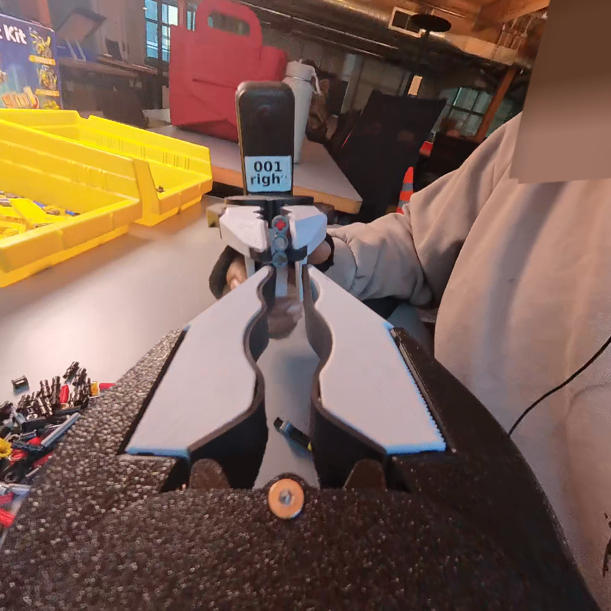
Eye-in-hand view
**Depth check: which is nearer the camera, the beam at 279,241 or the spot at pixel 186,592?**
The spot at pixel 186,592

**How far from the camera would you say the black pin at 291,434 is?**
23.5 cm

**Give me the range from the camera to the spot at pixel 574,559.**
18.9 cm

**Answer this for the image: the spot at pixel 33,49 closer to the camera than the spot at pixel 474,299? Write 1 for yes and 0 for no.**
0

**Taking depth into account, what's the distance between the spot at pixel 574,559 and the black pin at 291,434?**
18.0 cm

